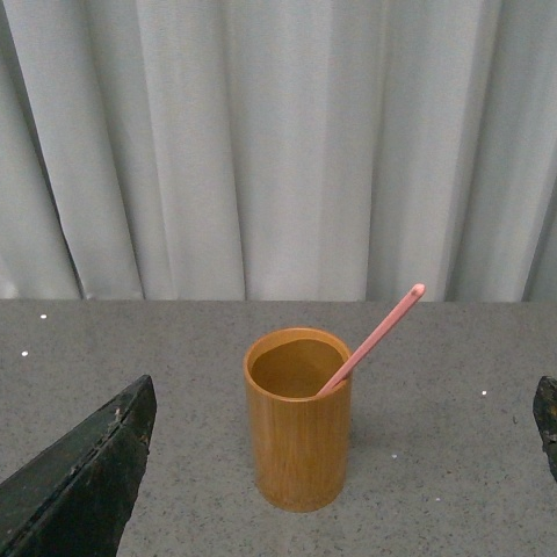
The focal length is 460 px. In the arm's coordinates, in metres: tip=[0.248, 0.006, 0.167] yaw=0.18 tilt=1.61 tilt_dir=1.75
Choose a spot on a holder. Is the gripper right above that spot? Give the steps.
Holder: at (297, 441)
Going straight down, the gripper lands: below the picture
Offset right in the picture ≈ -0.014 m
Offset up in the picture ≈ 0.164 m
Picture right, in the arm's axes = (cos(yaw), sin(yaw)) = (cos(0.18), sin(0.18)) = (0.984, 0.179)
Picture up, in the arm's axes = (-sin(yaw), cos(yaw)) = (-0.179, 0.984)
Move = offset right × picture right + offset up × picture up = -0.014 × (0.984, 0.179) + 0.164 × (-0.179, 0.984) = (-0.043, 0.159) m
Goal = tip + move = (0.248, 0.006) + (-0.043, 0.159) = (0.205, 0.165) m
Distance to move = √((-0.043)² + 0.159²) = 0.165 m
Lined up (within 0.02 m)? 0.165 ≥ 0.02, so no
